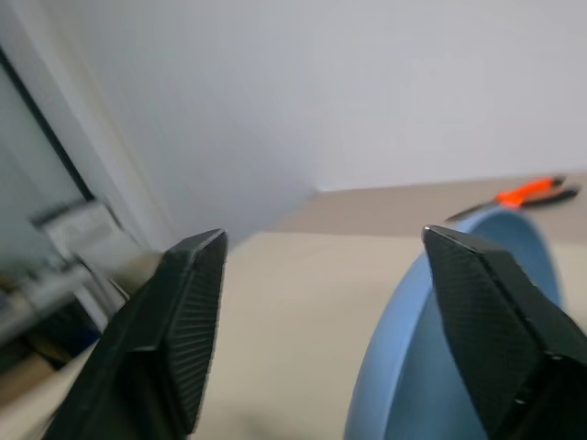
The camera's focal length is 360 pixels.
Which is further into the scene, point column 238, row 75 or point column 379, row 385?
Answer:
point column 238, row 75
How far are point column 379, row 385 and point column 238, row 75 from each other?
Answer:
around 33 in
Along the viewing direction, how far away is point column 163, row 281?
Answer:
around 3 in
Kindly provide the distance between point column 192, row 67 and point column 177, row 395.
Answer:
around 38 in
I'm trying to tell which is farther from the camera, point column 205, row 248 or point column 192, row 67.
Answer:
point column 192, row 67
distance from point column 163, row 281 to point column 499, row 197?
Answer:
around 21 in
